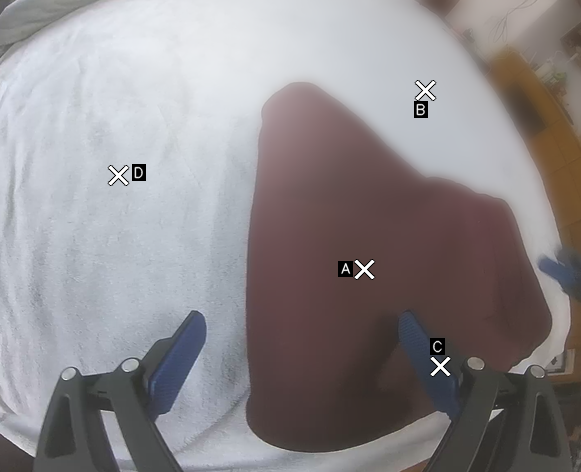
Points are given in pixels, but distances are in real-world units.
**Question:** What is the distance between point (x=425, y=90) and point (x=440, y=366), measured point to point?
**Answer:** 47.9 centimetres.

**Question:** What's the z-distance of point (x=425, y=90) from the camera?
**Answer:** 36.3 centimetres.

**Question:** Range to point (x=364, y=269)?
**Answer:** 12.8 centimetres.

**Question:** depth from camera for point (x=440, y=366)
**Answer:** 6.5 centimetres.

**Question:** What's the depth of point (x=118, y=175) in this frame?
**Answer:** 14.9 centimetres.

